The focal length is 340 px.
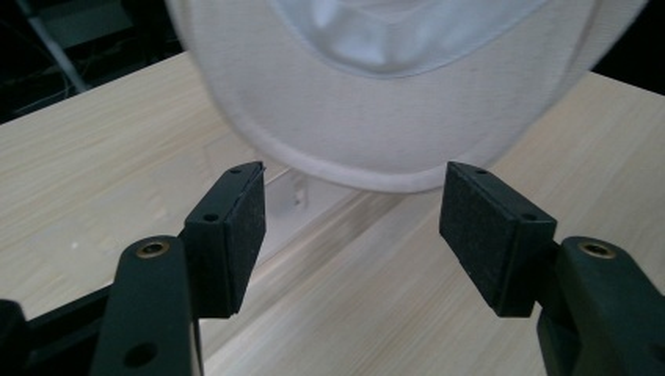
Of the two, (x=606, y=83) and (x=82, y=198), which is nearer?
(x=82, y=198)

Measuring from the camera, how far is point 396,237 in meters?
0.262

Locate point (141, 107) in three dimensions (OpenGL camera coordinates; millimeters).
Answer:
(-220, 94, -391)

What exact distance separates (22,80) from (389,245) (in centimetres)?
187.2

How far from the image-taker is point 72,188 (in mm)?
311

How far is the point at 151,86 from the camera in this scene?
1.374 ft

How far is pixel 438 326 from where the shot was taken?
0.714ft

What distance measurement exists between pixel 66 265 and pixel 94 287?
0.040 meters

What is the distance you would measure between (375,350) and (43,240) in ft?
0.904

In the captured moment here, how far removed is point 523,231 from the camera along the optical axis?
74 mm

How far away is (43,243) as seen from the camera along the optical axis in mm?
272

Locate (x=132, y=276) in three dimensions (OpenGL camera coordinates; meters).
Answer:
(-0.037, -0.016, -0.063)

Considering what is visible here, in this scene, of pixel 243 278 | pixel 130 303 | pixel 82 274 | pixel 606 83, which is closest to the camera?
pixel 130 303

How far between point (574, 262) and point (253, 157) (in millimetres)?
245

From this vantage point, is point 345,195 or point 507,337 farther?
point 345,195

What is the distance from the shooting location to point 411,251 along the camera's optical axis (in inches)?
10.01

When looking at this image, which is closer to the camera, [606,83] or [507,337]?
[507,337]

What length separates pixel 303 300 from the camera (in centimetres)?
23.3

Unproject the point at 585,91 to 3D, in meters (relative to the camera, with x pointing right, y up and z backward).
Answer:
(0.280, 0.107, -0.373)

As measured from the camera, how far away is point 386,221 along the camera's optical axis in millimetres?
273

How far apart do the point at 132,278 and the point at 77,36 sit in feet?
5.740

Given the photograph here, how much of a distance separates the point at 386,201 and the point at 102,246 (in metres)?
0.211

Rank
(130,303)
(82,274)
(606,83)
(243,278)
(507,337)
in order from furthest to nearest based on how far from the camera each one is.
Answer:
(606,83), (82,274), (507,337), (243,278), (130,303)
